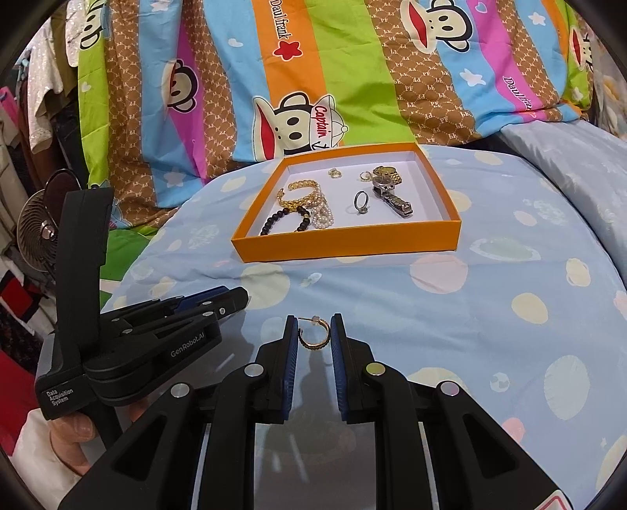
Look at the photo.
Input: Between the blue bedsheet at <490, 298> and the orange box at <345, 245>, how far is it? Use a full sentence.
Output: The orange box at <345, 245> and the blue bedsheet at <490, 298> sit about 5.0 in from each other.
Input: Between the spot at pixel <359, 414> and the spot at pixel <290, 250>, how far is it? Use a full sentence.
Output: The spot at pixel <290, 250> and the spot at pixel <359, 414> sit about 6.6 in from each other.
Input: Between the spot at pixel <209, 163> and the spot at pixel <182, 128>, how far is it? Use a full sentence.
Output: The spot at pixel <182, 128> and the spot at pixel <209, 163> sit about 6.3 in from each other.
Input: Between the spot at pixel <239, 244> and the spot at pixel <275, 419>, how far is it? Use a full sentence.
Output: The spot at pixel <275, 419> and the spot at pixel <239, 244> sit about 7.2 in from each other.
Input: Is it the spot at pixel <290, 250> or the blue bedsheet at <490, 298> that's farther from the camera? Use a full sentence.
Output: Of the pair the spot at pixel <290, 250> and the blue bedsheet at <490, 298>, the one farther out is the spot at pixel <290, 250>.
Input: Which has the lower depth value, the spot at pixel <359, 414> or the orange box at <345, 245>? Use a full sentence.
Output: Of the orange box at <345, 245> and the spot at pixel <359, 414>, the one nearer the lens is the spot at pixel <359, 414>.
